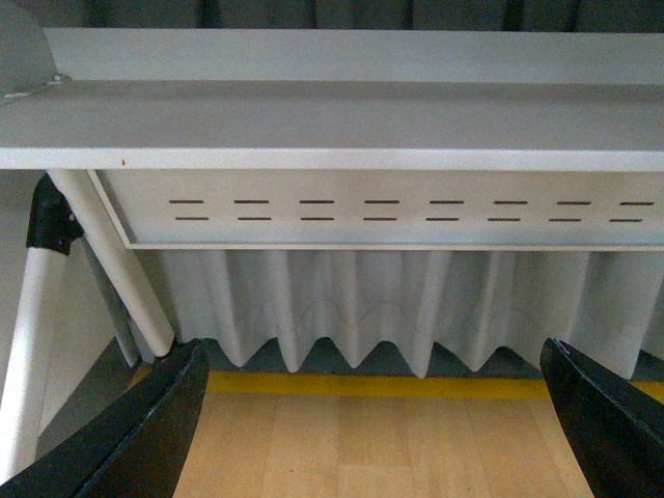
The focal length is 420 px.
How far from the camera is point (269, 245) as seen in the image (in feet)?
1.941

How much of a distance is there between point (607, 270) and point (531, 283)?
0.117 m

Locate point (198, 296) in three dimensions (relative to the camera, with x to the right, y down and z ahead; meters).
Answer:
(-0.242, 0.075, 0.754)

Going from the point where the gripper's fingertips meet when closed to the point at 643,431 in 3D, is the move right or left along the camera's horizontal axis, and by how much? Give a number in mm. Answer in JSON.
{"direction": "right", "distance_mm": 44}

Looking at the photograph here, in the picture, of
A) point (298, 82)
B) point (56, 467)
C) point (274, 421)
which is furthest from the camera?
point (274, 421)

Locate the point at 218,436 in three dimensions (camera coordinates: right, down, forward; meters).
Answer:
(-0.196, 0.314, 0.714)

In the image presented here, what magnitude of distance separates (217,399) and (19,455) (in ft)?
1.213

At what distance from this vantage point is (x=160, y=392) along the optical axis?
0.258ft

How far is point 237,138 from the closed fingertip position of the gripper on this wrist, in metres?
0.324

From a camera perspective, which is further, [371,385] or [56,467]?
[371,385]

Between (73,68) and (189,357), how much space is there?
1.834 ft

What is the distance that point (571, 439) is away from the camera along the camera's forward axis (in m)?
0.087

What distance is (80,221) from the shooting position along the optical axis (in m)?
0.526

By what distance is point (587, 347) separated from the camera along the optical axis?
29.33 inches

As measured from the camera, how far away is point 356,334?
0.754m

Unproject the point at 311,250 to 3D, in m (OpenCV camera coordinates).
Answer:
(-0.034, -0.008, 0.702)

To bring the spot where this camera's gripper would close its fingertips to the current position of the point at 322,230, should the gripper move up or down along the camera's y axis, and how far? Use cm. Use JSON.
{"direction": "up", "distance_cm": 5.5}

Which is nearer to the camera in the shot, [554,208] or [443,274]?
[554,208]

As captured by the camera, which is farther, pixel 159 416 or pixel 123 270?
pixel 123 270

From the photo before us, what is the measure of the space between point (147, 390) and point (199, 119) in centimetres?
40.2

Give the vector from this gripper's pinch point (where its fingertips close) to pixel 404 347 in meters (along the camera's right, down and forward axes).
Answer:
(0.129, 0.154, 0.686)

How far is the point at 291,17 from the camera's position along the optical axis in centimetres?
53.3

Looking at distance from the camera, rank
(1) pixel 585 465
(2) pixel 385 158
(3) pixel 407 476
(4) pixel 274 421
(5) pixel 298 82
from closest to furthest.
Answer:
(1) pixel 585 465 < (2) pixel 385 158 < (5) pixel 298 82 < (3) pixel 407 476 < (4) pixel 274 421

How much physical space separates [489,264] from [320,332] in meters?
0.332

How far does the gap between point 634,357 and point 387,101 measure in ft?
1.946

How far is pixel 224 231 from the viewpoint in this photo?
0.578 meters

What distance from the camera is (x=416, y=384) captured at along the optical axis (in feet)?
2.662
